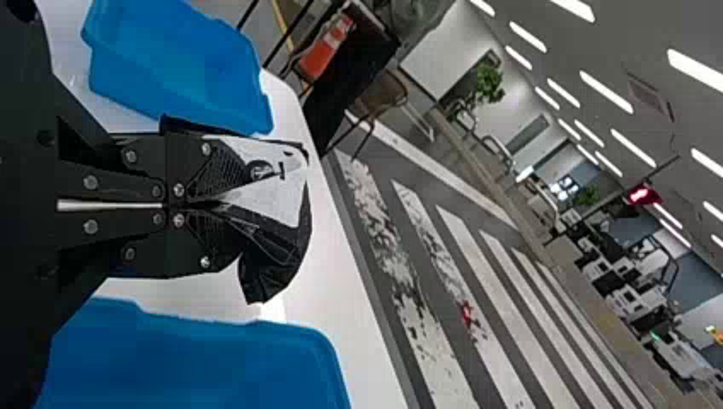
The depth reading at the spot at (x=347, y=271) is 0.6 metres.
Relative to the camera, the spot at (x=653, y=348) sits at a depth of 6.8 metres.
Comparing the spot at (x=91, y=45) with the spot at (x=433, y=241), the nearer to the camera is the spot at (x=91, y=45).
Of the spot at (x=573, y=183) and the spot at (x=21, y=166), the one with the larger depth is the spot at (x=573, y=183).
